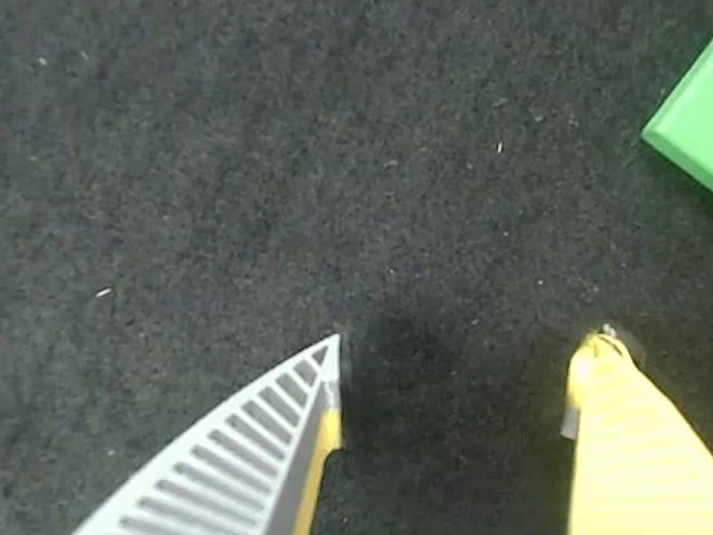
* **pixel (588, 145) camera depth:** 127 mm
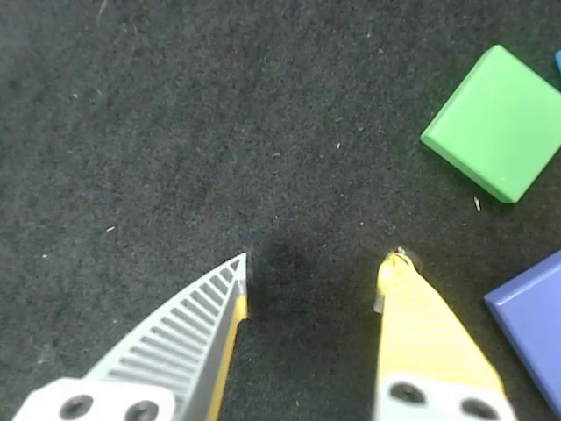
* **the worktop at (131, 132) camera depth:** 131 mm
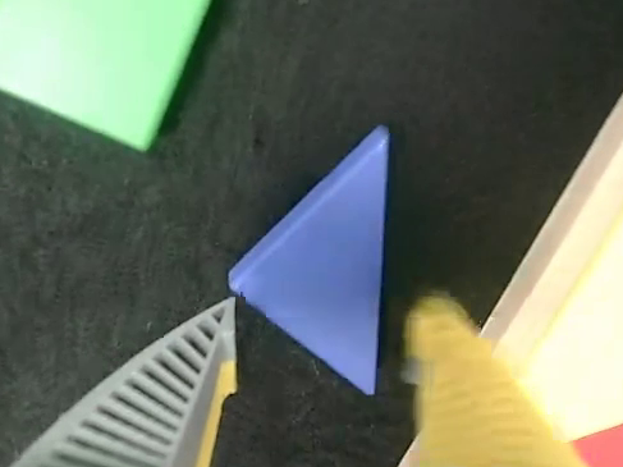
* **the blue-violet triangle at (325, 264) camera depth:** 126 mm
